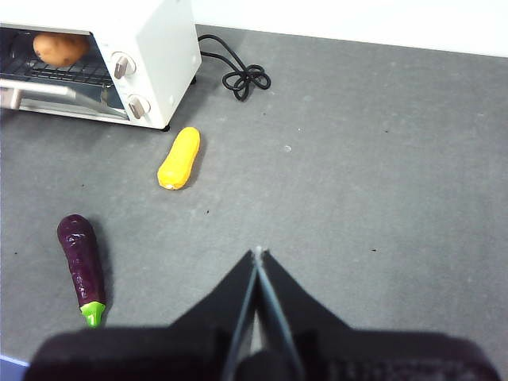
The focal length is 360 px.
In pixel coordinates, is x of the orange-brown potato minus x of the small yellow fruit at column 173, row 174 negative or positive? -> negative
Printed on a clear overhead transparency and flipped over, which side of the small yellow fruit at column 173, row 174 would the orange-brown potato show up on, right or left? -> right
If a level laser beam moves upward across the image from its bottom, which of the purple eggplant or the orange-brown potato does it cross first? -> the purple eggplant
